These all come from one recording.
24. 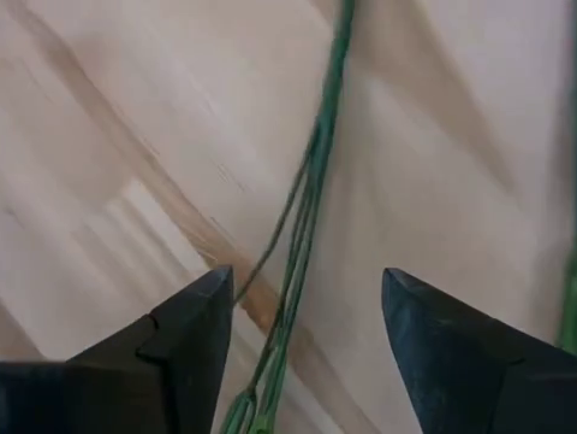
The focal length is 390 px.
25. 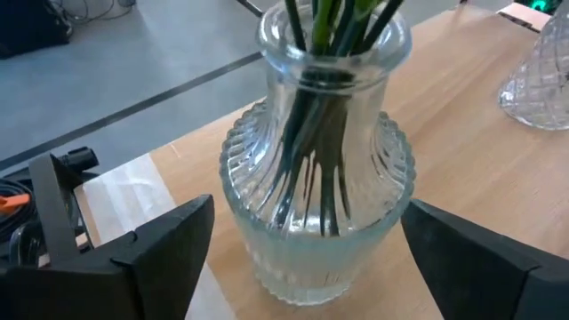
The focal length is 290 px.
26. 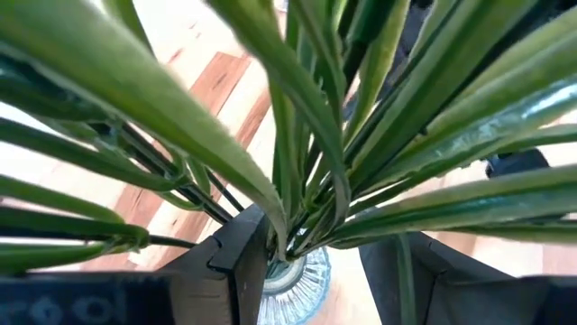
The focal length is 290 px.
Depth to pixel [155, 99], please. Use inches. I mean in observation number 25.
67.6 inches
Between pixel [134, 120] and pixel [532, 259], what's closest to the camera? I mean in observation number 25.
pixel [532, 259]
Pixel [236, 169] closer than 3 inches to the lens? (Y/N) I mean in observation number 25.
N
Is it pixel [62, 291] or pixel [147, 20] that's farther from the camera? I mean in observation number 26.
pixel [147, 20]
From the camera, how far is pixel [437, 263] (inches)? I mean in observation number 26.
2.5 inches
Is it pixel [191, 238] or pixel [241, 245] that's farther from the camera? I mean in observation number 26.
pixel [191, 238]
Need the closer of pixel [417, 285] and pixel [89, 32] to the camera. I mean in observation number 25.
pixel [417, 285]
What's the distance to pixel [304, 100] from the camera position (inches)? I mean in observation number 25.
2.9 inches
